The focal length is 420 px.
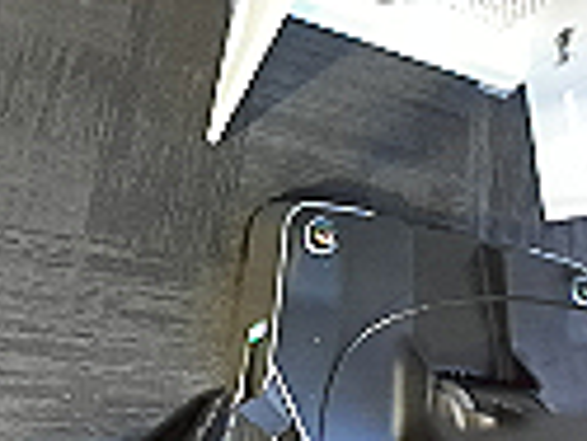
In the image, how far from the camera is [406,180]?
1044 millimetres

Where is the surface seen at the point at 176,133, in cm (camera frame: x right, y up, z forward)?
(-24.1, 17.8, 86.1)

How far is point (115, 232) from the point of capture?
786 millimetres

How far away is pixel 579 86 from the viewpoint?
1036 mm

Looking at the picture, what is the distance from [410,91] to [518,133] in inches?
14.22

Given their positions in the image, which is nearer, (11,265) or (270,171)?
(11,265)

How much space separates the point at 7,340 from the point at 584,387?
39.55 inches

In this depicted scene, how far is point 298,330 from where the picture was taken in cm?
58.4

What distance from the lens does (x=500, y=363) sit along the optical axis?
2.337 ft

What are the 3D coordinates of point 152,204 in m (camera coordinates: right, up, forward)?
(-0.277, 0.032, 0.820)

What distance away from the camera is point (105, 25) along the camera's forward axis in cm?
85.1

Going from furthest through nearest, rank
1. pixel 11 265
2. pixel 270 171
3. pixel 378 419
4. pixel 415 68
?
pixel 415 68 > pixel 270 171 > pixel 11 265 > pixel 378 419

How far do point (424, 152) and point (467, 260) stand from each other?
38.4 centimetres

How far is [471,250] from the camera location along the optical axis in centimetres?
79.7

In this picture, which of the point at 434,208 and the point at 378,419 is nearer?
the point at 378,419

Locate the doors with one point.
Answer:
[246, 63]

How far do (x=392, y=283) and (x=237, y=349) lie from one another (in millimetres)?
323

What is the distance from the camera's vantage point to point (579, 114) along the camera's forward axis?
1.036 m
